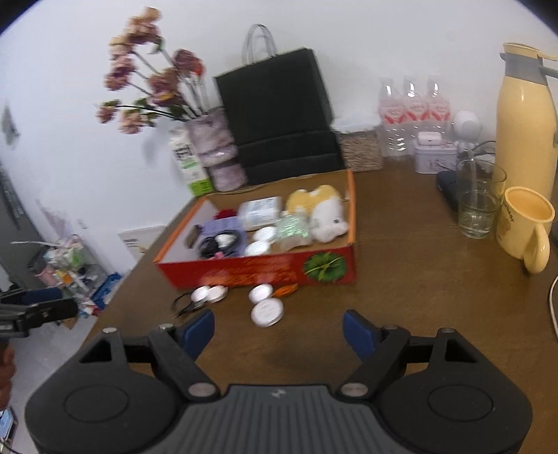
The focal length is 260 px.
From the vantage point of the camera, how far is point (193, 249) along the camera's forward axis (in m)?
0.504

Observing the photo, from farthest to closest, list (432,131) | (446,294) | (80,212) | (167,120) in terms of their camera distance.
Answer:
1. (80,212)
2. (167,120)
3. (432,131)
4. (446,294)

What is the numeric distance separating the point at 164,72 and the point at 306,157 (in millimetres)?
411

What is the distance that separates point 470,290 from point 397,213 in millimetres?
209

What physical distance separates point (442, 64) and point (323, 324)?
2.151 feet

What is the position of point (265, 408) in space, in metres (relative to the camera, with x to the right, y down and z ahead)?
(-0.003, 0.035, 0.050)

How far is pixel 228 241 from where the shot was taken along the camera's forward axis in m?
0.494

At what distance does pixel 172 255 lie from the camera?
45.3 centimetres

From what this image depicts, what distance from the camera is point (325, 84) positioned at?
1.834 ft

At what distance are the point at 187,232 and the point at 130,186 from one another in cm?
75.6

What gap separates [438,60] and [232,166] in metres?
0.637

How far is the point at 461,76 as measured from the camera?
0.412m

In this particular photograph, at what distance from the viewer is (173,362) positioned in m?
0.067

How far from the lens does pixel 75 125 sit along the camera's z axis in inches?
32.81

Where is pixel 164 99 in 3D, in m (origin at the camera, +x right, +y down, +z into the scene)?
(-0.272, -0.359, 0.490)

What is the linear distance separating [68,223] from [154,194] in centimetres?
110.1

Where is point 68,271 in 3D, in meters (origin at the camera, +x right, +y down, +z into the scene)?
(-1.509, 0.139, 1.398)

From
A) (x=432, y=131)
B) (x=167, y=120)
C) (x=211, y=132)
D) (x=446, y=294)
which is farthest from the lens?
(x=167, y=120)

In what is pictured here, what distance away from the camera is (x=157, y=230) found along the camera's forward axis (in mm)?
1154

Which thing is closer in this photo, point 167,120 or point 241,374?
point 241,374

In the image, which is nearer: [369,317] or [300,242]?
[369,317]

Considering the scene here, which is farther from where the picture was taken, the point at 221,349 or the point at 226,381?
the point at 221,349

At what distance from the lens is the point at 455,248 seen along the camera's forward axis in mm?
334
